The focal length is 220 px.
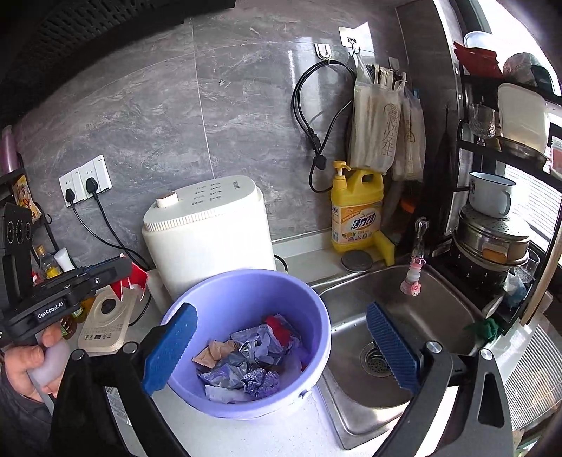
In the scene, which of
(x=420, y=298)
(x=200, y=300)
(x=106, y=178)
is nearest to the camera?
(x=200, y=300)

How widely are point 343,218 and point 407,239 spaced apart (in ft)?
0.73

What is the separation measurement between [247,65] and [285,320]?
0.51 m

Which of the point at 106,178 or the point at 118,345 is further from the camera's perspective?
the point at 106,178

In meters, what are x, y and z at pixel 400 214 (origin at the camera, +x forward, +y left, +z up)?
(0.568, -0.357, 0.080)

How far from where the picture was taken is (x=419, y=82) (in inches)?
15.44

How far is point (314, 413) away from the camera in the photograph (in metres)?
0.24

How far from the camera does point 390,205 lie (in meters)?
0.56

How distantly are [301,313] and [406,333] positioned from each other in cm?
20.5

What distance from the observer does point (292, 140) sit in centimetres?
46.6

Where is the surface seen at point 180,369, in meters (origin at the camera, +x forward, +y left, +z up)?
(0.200, 0.117, -0.150)

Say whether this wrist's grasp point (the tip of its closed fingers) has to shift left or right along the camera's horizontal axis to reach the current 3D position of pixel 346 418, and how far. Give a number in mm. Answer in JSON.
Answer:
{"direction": "right", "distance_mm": 94}

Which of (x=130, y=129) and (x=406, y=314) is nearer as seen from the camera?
(x=130, y=129)

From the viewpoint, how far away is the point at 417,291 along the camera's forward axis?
37.0 centimetres

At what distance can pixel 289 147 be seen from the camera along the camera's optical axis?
0.47 metres

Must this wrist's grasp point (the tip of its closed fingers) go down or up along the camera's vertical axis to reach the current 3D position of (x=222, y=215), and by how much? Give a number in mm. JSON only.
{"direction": "up", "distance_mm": 69}

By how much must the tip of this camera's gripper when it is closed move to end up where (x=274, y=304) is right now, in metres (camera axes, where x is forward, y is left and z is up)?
(0.174, 0.010, -0.055)

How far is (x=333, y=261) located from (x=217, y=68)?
549 mm

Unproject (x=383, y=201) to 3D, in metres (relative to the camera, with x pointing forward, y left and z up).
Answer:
(0.571, -0.299, 0.116)

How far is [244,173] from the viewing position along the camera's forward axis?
477 millimetres

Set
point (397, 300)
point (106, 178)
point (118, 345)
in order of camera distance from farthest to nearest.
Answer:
point (397, 300)
point (106, 178)
point (118, 345)

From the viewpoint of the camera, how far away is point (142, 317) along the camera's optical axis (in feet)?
1.43

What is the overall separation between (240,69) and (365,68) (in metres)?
0.30

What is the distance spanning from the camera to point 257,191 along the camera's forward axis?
12.55 inches

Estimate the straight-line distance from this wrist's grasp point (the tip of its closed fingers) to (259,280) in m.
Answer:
0.17

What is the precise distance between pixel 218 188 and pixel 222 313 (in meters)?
0.20

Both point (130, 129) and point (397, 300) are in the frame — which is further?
point (397, 300)
